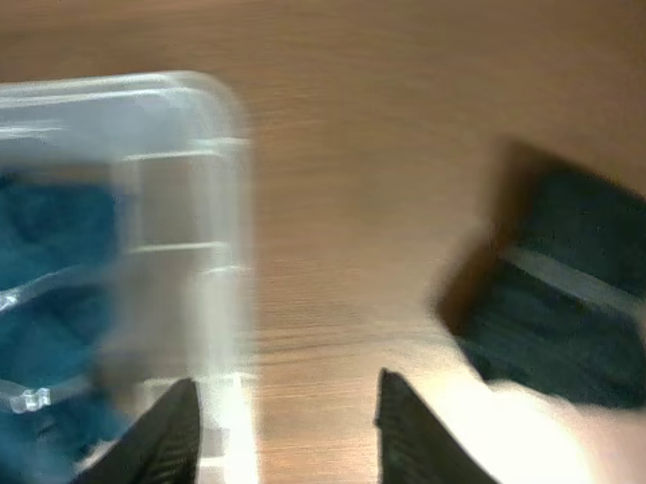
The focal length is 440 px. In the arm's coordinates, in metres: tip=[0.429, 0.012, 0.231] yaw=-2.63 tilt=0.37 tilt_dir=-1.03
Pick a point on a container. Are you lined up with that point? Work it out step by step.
Container: pixel (146, 130)
Spot straight below the gripper: (274, 269)
Gap right in the image ≈ -0.096 m
Gap up in the image ≈ 0.104 m
Image right, in the arm's axes = (cos(yaw), sin(yaw)) = (cos(-2.63), sin(-2.63)) = (-0.872, -0.490)
Image up, in the arm's axes = (-sin(yaw), cos(yaw)) = (0.490, -0.872)
Move = gap right × image right + gap up × image up = -0.096 × (-0.872, -0.490) + 0.104 × (0.490, -0.872) = (0.135, -0.044) m
Target = tip + move = (0.429, 0.012) + (0.135, -0.044) = (0.564, -0.032) m
Length of the move = √(0.135² + (-0.044)²) = 0.142 m
Lined up (within 0.02 m)? 0.142 ≥ 0.02, so no
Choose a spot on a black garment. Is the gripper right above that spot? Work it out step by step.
Black garment: pixel (557, 339)
Spot straight below the gripper: (274, 269)
Gap right in the image ≈ 0.194 m
Gap up in the image ≈ -0.042 m
Image right, in the arm's axes = (cos(yaw), sin(yaw)) = (cos(-2.63), sin(-2.63)) = (-0.872, -0.490)
Image up, in the arm's axes = (-sin(yaw), cos(yaw)) = (0.490, -0.872)
Move = gap right × image right + gap up × image up = 0.194 × (-0.872, -0.490) + (-0.042) × (0.490, -0.872) = (-0.190, -0.058) m
Target = tip + move = (0.429, 0.012) + (-0.190, -0.058) = (0.239, -0.046) m
Length of the move = √((-0.190)² + (-0.058)²) = 0.199 m
Lined up (within 0.02 m)? 0.199 ≥ 0.02, so no
